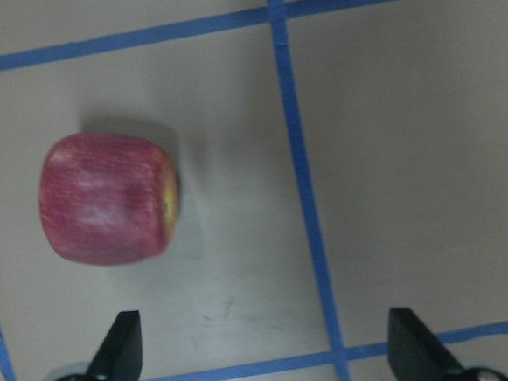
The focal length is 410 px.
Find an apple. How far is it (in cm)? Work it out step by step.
Location: (108, 184)
Endpoints: (39, 198), (177, 198)
Apparent span = 177 - 39 = 138 px
Real span ≈ 8.2 cm
Depth = focal length × real span / apparent span = 410 × 8.2 / 138 = 24.4 cm
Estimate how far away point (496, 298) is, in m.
0.286
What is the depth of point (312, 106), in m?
0.265
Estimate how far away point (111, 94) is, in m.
0.264
